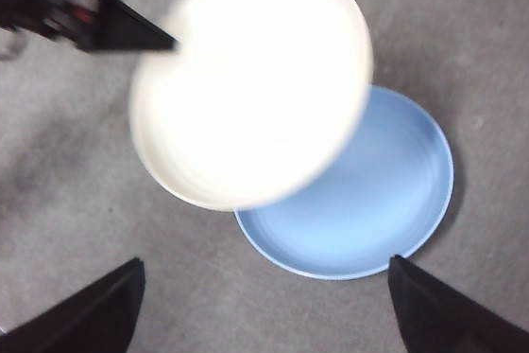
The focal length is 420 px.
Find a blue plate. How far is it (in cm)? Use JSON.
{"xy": [372, 202], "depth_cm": 38.7}
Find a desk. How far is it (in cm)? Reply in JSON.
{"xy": [486, 56], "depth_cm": 43.7}
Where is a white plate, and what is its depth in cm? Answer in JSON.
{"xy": [250, 79], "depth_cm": 34.0}
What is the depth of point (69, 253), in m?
0.46
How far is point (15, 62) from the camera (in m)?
0.66
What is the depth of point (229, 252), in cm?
40.7
